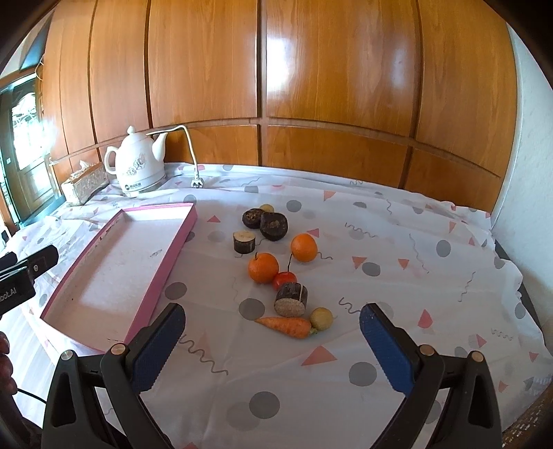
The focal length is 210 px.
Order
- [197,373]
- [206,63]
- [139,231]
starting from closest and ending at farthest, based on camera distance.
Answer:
[197,373] < [139,231] < [206,63]

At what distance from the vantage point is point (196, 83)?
43.8 cm

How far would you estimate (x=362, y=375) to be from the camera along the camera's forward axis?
0.169 meters

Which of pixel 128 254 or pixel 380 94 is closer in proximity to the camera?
pixel 128 254

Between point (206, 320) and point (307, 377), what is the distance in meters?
0.128

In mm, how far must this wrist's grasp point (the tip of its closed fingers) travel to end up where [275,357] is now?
102

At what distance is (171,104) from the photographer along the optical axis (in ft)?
1.599

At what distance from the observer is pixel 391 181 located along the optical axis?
0.487 metres

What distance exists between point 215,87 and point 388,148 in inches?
18.63

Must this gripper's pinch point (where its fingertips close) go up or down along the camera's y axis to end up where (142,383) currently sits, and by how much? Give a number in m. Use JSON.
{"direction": "down", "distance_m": 0.017}

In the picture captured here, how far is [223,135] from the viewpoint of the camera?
0.525 metres

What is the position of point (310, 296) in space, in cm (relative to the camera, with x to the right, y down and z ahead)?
(4.9, 7.0, 26.0)

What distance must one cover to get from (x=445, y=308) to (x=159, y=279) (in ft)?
1.325

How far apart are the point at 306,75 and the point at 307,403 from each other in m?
0.586

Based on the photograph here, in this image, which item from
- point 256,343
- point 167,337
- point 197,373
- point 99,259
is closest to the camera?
point 167,337

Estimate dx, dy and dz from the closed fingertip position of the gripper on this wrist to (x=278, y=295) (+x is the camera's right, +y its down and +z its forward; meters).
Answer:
(0.006, 0.024, 0.101)

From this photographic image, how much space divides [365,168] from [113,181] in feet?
2.798

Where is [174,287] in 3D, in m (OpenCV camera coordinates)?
(-0.131, 0.063, 0.259)

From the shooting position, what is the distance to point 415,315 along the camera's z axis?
0.737ft

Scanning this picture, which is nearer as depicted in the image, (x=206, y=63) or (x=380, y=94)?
(x=380, y=94)

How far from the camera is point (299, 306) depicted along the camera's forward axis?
217 mm

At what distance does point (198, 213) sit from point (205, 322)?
0.248 meters

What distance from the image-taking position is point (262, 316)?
0.234 m

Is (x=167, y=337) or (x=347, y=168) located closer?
(x=167, y=337)

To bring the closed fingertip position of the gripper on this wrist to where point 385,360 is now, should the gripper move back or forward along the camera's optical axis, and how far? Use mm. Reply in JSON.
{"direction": "back", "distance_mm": 59}

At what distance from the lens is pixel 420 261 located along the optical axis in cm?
30.8

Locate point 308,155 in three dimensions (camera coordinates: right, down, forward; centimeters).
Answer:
(9.4, -21.9, 50.9)
